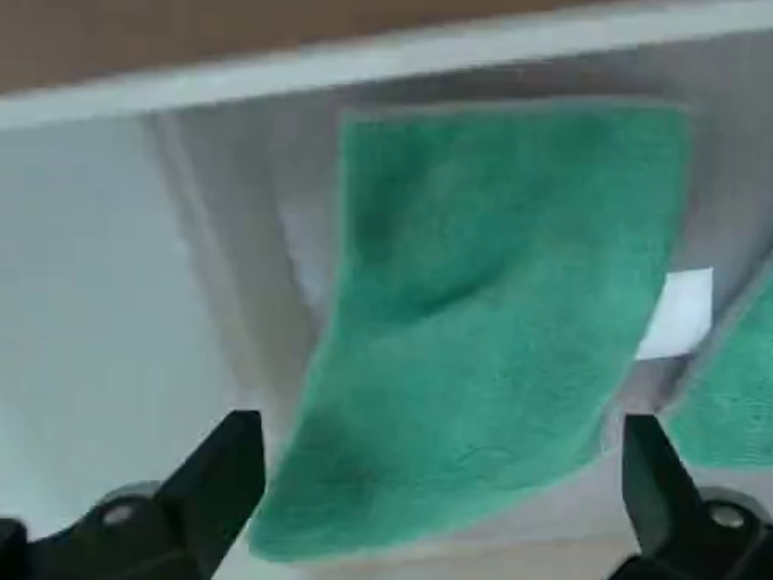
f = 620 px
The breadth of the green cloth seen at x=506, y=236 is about 0.09 meters.
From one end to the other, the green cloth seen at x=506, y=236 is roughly 0.13 meters.
